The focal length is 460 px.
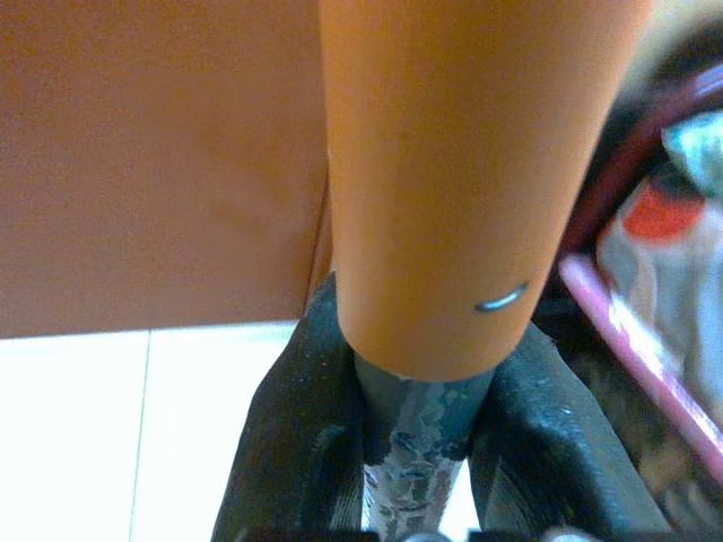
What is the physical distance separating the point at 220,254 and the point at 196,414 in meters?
0.30

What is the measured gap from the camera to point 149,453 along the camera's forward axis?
31.24 inches

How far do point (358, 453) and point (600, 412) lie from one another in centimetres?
3.4

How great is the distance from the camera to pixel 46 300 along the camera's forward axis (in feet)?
2.78

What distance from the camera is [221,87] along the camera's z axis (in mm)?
670

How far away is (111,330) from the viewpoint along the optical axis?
0.94 metres

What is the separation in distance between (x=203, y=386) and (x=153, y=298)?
0.666ft

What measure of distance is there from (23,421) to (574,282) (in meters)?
1.02

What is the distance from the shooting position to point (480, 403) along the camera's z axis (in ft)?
0.23

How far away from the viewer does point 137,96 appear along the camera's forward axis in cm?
64.5

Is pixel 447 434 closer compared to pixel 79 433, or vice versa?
pixel 447 434

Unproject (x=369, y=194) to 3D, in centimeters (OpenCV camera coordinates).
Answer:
(0.0, -0.9, 5.3)

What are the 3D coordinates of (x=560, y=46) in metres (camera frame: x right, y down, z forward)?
(0.016, -0.019, 0.039)

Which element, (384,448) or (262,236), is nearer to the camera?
(384,448)

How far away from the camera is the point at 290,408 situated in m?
0.06

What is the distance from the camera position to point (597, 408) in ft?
0.21

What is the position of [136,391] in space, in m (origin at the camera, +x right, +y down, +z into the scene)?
(-0.440, 0.228, 0.866)

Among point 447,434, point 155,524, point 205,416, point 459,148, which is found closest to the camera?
point 459,148

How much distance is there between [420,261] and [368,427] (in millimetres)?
31

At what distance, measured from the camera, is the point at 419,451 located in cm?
7.2

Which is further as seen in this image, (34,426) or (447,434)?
(34,426)

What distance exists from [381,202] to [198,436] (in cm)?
89.3

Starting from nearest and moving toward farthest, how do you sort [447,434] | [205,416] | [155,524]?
[447,434]
[155,524]
[205,416]
